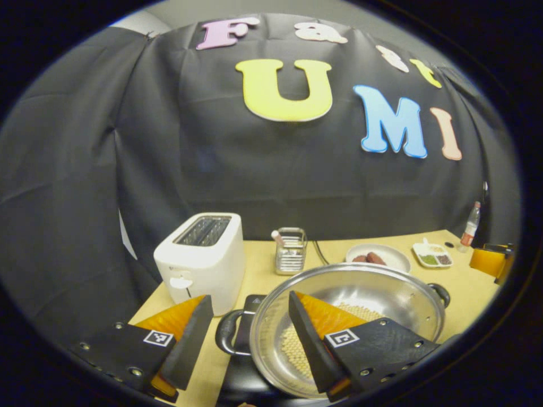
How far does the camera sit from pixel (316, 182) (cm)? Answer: The camera is 61.4 centimetres from pixel (316, 182).
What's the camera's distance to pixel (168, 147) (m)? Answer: It's about 0.547 metres away.
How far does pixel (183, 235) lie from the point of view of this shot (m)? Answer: I'd say 0.320 metres.
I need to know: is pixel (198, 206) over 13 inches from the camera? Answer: yep
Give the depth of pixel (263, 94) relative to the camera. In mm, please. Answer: Estimated at 512 millimetres.
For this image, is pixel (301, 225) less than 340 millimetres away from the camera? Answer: nope
